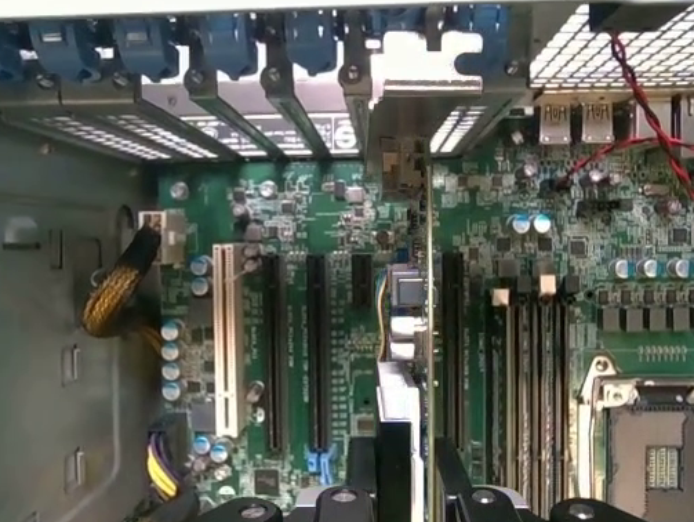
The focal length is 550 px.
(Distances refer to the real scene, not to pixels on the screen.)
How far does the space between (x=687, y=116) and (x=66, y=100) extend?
22.0cm

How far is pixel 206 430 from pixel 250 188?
0.114m

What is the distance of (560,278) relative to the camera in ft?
0.798

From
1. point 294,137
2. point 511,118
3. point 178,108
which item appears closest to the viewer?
point 178,108

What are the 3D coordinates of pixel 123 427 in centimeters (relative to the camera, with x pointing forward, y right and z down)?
(23.6, -9.6, 7.1)

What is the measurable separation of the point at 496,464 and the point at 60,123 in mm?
222

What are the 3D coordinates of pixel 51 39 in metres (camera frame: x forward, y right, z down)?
(0.129, -0.070, -0.053)

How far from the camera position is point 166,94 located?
0.504ft

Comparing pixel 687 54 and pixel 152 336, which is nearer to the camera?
pixel 687 54

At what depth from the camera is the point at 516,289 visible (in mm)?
229

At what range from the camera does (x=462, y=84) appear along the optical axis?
0.134 m

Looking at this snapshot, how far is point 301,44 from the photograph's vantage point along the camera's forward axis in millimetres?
129

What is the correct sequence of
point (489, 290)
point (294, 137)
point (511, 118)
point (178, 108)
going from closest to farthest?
point (178, 108)
point (294, 137)
point (511, 118)
point (489, 290)

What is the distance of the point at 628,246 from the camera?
0.794 feet

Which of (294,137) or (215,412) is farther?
(215,412)

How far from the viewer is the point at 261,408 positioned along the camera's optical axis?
10.05 inches

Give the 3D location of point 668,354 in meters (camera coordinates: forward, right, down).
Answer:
(0.242, 0.146, 0.042)

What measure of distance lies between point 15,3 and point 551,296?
21.0 centimetres

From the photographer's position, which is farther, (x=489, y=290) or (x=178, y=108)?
(x=489, y=290)

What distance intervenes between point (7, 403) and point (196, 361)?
96 millimetres

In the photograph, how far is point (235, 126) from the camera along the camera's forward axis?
18.3 cm

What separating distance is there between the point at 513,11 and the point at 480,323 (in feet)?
0.489

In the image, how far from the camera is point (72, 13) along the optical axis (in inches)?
3.95
